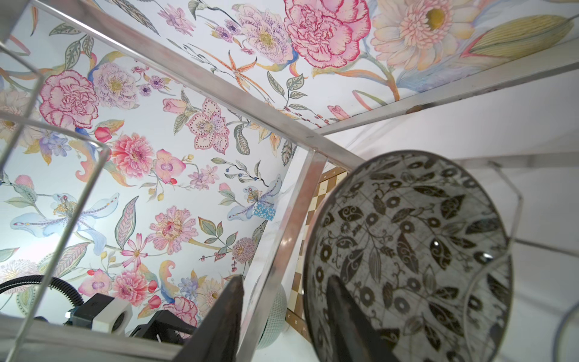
In this picture, how far from the camera is the point at (316,62) (millimeters)? No need to be exact.
Answer:
372 mm
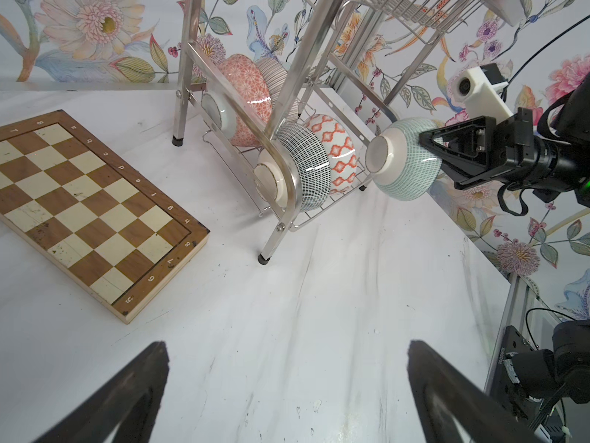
In this picture, how far from the camera is the point at (374,229) (millimeters)? No need to be exact.
Answer:
506 mm
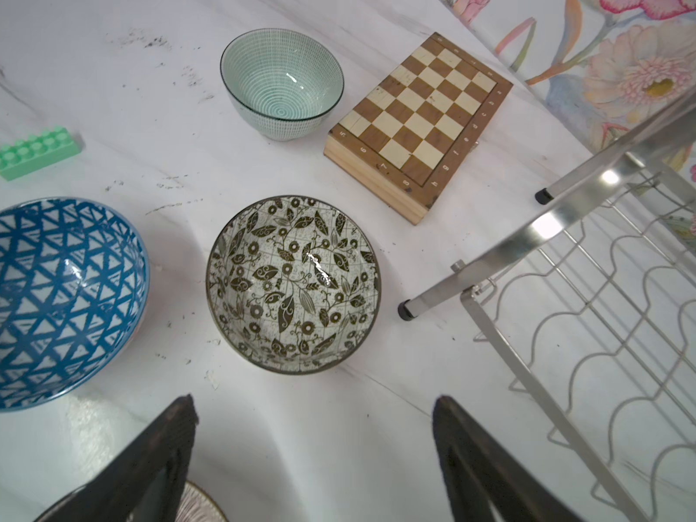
In this picture, how far from the camera is the point at (76,442) (millimeters)? No need to be exact.
Answer:
173 mm
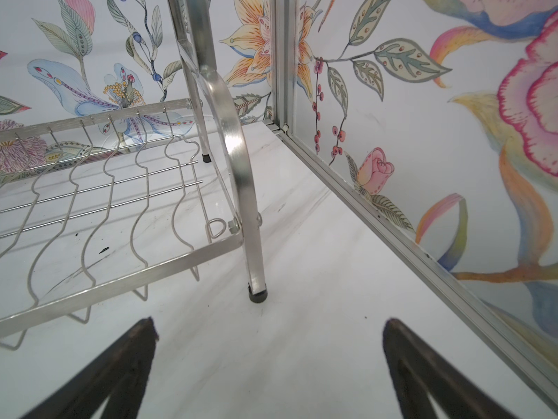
In this picture, how far from the camera is the point at (266,85) (millimeters)? No need to be exact.
Answer:
467 mm
